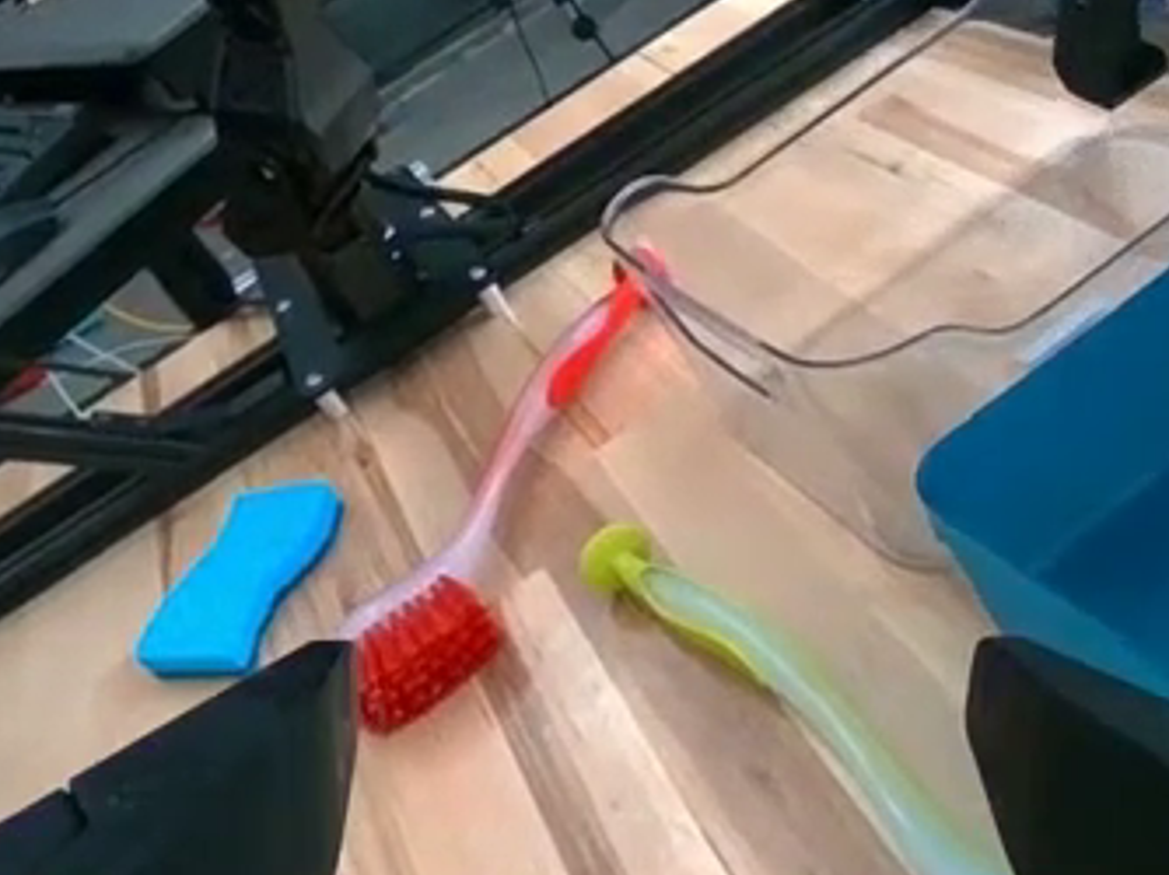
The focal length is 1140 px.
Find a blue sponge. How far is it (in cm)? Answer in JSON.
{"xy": [197, 642], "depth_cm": 51.8}
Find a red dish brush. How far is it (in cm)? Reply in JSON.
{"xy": [425, 628], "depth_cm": 44.0}
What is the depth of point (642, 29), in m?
2.978
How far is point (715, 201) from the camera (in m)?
0.616
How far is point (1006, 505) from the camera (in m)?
0.347
